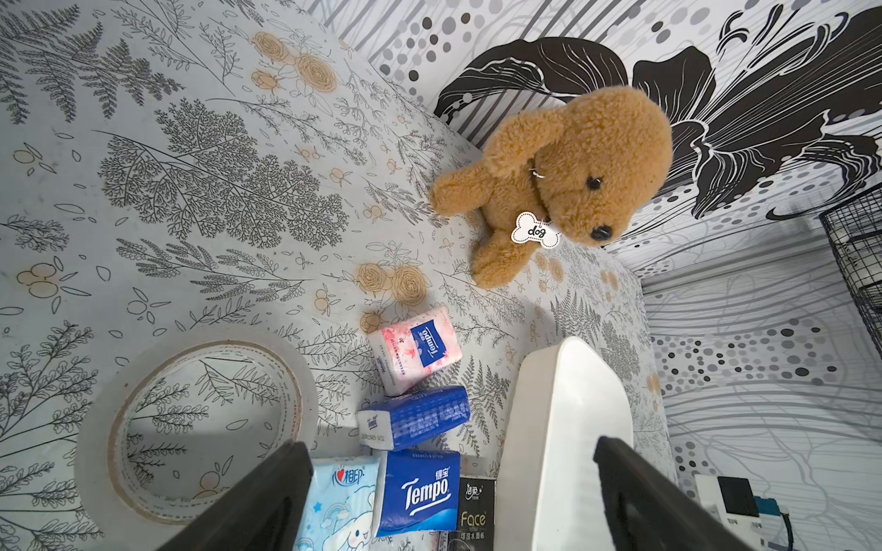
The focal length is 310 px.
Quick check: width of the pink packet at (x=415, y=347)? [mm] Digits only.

48

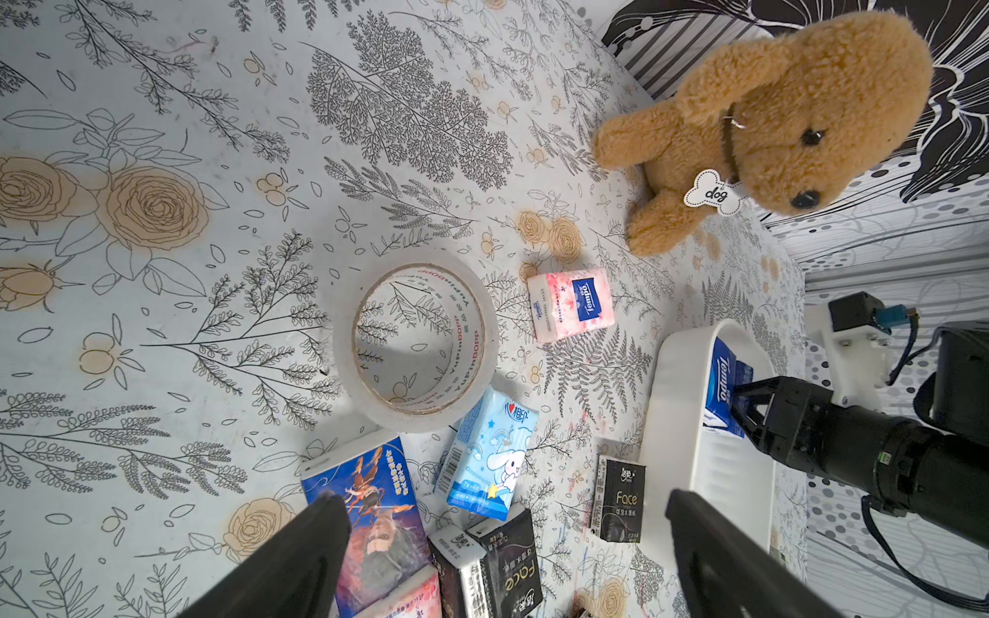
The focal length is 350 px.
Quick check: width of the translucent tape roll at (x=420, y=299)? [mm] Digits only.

96

